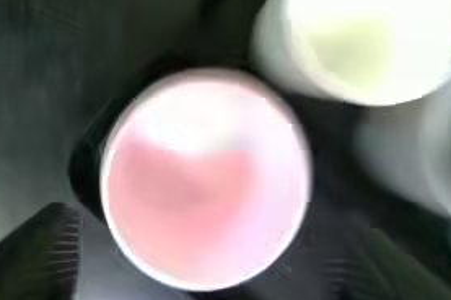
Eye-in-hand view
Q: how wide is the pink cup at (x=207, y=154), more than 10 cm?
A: no
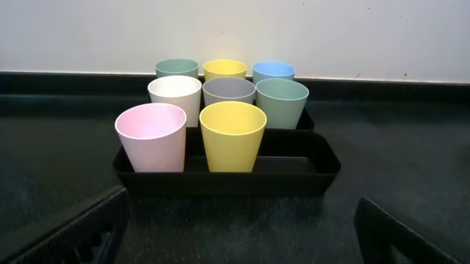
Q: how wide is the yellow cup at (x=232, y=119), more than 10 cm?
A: no
